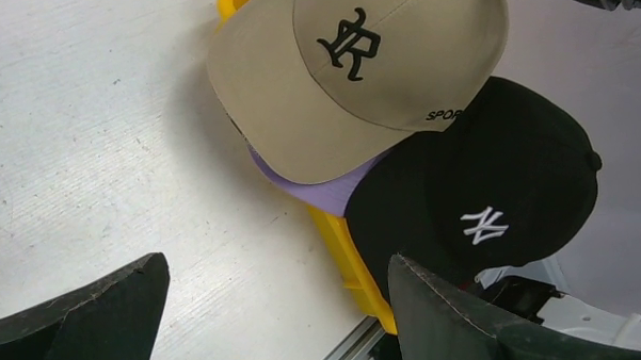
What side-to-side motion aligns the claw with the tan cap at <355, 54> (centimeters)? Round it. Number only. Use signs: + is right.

5

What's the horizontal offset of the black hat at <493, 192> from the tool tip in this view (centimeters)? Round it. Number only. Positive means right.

17

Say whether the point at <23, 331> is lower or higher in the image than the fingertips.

lower

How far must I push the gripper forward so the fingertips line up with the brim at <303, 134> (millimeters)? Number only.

184

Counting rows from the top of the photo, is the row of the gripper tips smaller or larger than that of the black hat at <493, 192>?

larger

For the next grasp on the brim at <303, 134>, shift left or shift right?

right

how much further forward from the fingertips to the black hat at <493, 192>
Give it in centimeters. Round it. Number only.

16

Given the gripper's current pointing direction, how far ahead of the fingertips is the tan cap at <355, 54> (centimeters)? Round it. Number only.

20

